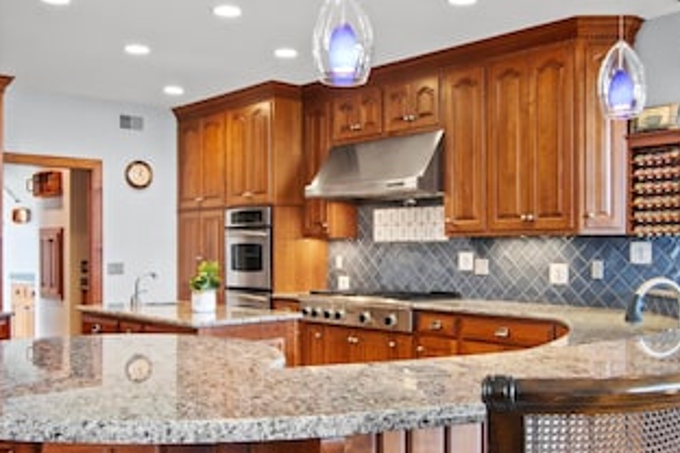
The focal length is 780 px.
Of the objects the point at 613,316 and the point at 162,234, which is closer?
the point at 613,316

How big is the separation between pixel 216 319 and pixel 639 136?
8.81 feet

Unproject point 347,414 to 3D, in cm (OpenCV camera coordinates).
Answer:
(1, 30, 123)

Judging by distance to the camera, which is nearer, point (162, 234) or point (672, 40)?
point (672, 40)

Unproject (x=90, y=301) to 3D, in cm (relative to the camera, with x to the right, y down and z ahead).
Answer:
(-224, 68, 705)

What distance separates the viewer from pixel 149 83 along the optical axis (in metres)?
6.46

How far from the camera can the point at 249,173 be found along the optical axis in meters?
6.64

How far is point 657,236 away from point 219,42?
306cm

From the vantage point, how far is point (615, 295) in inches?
186

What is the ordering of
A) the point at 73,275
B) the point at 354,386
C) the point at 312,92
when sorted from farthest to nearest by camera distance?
1. the point at 73,275
2. the point at 312,92
3. the point at 354,386

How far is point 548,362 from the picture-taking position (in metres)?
1.68

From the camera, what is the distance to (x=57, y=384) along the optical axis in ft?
5.12

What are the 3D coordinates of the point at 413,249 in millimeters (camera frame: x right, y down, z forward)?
(575, 183, 6053)

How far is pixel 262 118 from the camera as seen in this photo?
6560 millimetres

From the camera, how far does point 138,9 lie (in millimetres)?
4567

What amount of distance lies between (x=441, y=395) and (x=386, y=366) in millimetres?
313

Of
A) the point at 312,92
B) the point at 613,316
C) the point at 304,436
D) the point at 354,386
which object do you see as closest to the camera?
the point at 304,436

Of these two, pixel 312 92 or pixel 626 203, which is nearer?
pixel 626 203

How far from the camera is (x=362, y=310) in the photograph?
17.4 ft

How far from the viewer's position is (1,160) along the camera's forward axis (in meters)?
5.88

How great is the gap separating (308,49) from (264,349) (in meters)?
3.47

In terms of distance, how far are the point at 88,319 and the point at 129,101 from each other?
246 centimetres

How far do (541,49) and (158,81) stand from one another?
10.4 ft
